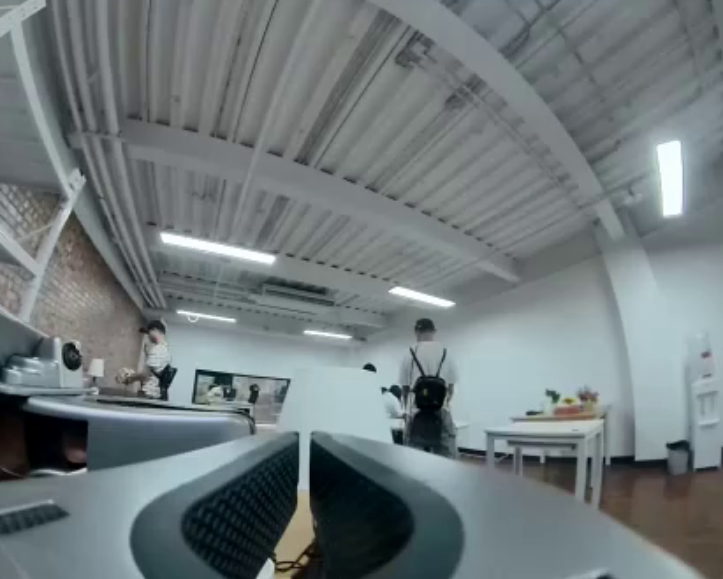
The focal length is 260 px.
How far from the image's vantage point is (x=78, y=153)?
135.3 centimetres

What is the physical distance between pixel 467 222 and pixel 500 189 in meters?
0.59

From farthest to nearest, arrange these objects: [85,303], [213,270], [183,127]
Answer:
[213,270]
[85,303]
[183,127]

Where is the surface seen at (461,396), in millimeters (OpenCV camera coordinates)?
(1649, 1693, 4091)

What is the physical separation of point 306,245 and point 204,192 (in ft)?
4.71

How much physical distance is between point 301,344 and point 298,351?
0.16 meters

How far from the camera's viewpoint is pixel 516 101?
1.33m

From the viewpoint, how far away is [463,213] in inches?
112.93

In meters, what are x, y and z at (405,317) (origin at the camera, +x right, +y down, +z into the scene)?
(0.903, 0.570, 5.468)

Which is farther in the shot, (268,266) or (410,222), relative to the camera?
(268,266)

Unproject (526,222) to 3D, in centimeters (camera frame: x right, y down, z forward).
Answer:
(197.1, -78.3, 297.8)

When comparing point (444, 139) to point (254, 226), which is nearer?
point (444, 139)

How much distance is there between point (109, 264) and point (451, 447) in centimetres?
416.3

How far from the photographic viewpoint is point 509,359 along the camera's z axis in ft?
11.95

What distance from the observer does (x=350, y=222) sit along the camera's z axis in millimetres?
2974

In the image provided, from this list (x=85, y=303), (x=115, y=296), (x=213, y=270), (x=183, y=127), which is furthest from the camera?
(x=213, y=270)

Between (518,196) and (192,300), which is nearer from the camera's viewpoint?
(518,196)

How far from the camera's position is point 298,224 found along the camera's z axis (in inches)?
116.41

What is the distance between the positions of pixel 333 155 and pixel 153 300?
4.11m

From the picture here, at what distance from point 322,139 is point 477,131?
120.2cm

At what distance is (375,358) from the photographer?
5.94 metres

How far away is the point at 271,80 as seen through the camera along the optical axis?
1.45 meters

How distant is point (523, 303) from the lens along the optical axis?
143.19 inches
